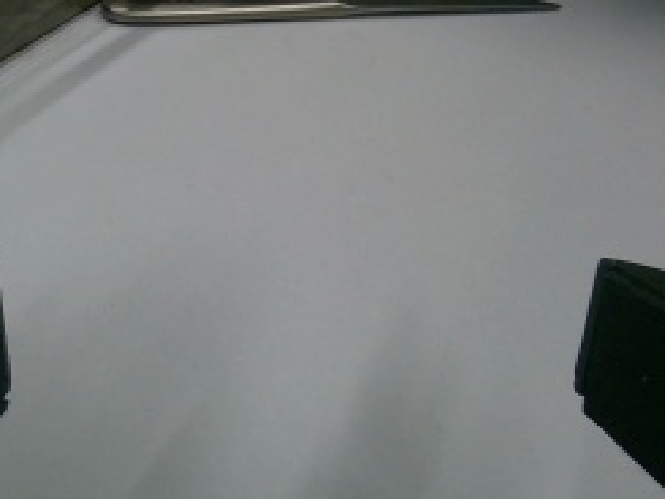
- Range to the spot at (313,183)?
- 20.2 cm
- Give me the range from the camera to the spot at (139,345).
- 14.8 cm
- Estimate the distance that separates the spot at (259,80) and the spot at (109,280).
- 11.3 cm
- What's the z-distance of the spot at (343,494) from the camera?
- 13.6 cm
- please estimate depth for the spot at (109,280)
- 15.9 cm
